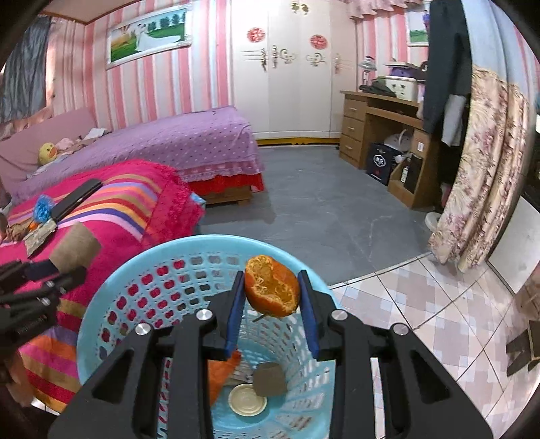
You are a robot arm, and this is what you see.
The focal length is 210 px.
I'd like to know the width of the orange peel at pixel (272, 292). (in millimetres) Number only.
28
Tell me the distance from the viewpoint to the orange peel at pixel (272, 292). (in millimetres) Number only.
99
